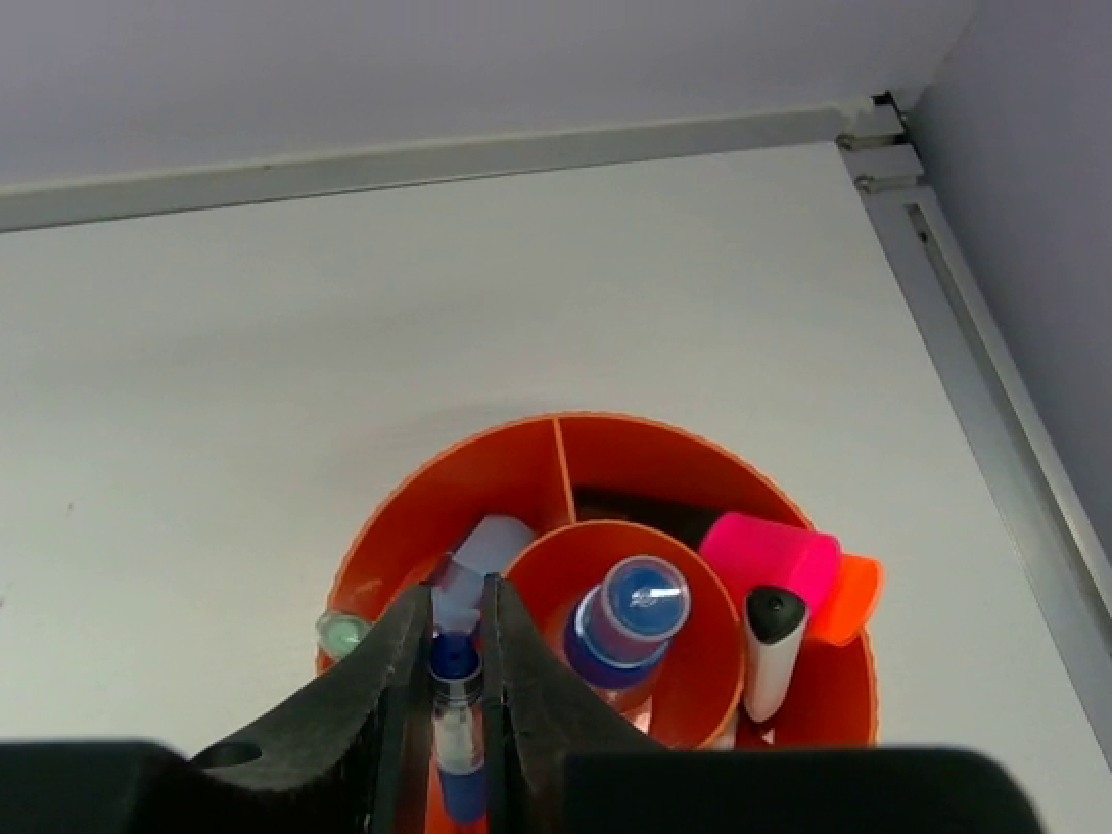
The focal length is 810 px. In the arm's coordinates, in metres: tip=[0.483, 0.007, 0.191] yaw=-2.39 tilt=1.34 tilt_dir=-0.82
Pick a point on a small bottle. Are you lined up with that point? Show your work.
Small bottle: at (454, 740)
Going straight down, the gripper lands at: (468, 748)
Offset right in the image ~ -0.001 m
Offset up in the image ~ -0.025 m
Image right, in the arm's axes = (cos(yaw), sin(yaw)) = (cos(-2.39), sin(-2.39)) = (-0.731, -0.683)
Image up, in the arm's axes = (-sin(yaw), cos(yaw)) = (0.683, -0.731)
Move = offset right * image right + offset up * image up = -0.001 * (-0.731, -0.683) + (-0.025) * (0.683, -0.731) = (-0.016, 0.019) m
Goal = tip + move = (0.483, 0.007) + (-0.016, 0.019) = (0.467, 0.026) m
Length of the move = sqrt((-0.016)**2 + 0.019**2) = 0.025 m
Lined up (within 0.02 m)? 0.025 >= 0.02, so no
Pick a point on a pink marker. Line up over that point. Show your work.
Pink marker: at (767, 557)
Going straight down, the gripper lands at: (468, 748)
Offset right in the image ~ 0.077 m
Offset up in the image ~ 0.028 m
Image right, in the arm's axes = (cos(yaw), sin(yaw)) = (cos(-2.39), sin(-2.39)) = (-0.731, -0.683)
Image up, in the arm's axes = (-sin(yaw), cos(yaw)) = (0.683, -0.731)
Move = offset right * image right + offset up * image up = 0.077 * (-0.731, -0.683) + 0.028 * (0.683, -0.731) = (-0.037, -0.073) m
Goal = tip + move = (0.483, 0.007) + (-0.037, -0.073) = (0.446, -0.066) m
Length of the move = sqrt((-0.037)**2 + (-0.073)**2) = 0.082 m
Already lined up (within 0.02 m)? 0.082 >= 0.02, so no
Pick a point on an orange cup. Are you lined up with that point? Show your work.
Orange cup: at (444, 487)
Going straight down, the gripper lands at: (468, 748)
Offset right in the image ~ -0.006 m
Offset up in the image ~ 0.061 m
Image right, in the arm's axes = (cos(yaw), sin(yaw)) = (cos(-2.39), sin(-2.39)) = (-0.731, -0.683)
Image up, in the arm's axes = (-sin(yaw), cos(yaw)) = (0.683, -0.731)
Move = offset right * image right + offset up * image up = -0.006 * (-0.731, -0.683) + 0.061 * (0.683, -0.731) = (0.046, -0.040) m
Goal = tip + move = (0.483, 0.007) + (0.046, -0.040) = (0.529, -0.033) m
Length of the move = sqrt(0.046**2 + (-0.040)**2) = 0.061 m
Lined up (within 0.02 m)? 0.061 >= 0.02, so no
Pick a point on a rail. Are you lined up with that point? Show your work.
Rail: at (1006, 440)
Going straight down, the gripper lands at: (468, 748)
Offset right in the image ~ 0.243 m
Offset up in the image ~ 0.134 m
Image right, in the arm's axes = (cos(yaw), sin(yaw)) = (cos(-2.39), sin(-2.39)) = (-0.731, -0.683)
Image up, in the arm's axes = (-sin(yaw), cos(yaw)) = (0.683, -0.731)
Move = offset right * image right + offset up * image up = 0.243 * (-0.731, -0.683) + 0.134 * (0.683, -0.731) = (-0.086, -0.264) m
Goal = tip + move = (0.483, 0.007) + (-0.086, -0.264) = (0.397, -0.257) m
Length of the move = sqrt((-0.086)**2 + (-0.264)**2) = 0.278 m
Lined up (within 0.02 m)? 0.278 >= 0.02, so no
